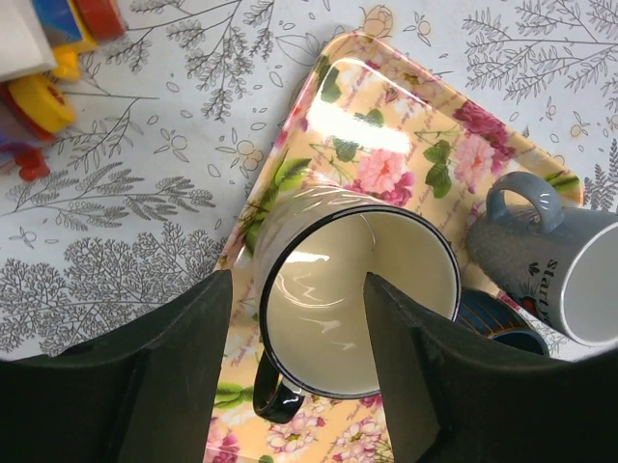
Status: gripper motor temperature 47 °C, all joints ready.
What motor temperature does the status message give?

47 °C

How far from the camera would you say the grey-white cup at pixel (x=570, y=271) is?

17.7 cm.

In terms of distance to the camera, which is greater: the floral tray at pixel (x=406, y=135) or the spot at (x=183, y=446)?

The floral tray at pixel (x=406, y=135).

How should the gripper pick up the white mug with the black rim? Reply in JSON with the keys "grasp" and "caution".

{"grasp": "Close the fingers on the mug's wall or its handle, then lift it straight up", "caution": "Grip gently and avoid knocking the things next to it"}

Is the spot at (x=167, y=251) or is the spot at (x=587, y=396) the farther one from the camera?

The spot at (x=167, y=251).

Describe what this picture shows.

Two dark gripper fingers reach over a flower-patterned tray holding mugs, on a cloth printed with leaves and flowers, with some colourful objects at the upper left.

